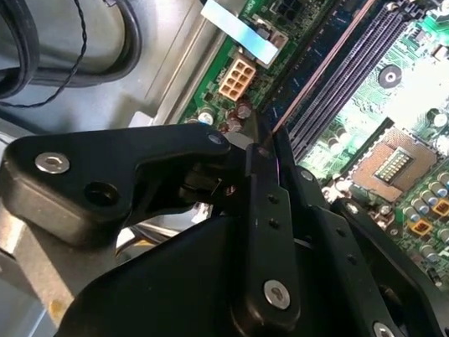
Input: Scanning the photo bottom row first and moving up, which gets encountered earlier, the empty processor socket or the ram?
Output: The empty processor socket
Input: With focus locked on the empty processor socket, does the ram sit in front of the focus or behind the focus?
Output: In front of the focus
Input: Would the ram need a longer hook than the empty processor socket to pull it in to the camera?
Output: No
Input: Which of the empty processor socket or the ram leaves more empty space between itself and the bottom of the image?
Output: The ram
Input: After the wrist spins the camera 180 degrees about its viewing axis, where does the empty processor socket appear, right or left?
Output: Left
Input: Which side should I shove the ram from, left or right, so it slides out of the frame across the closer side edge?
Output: Left
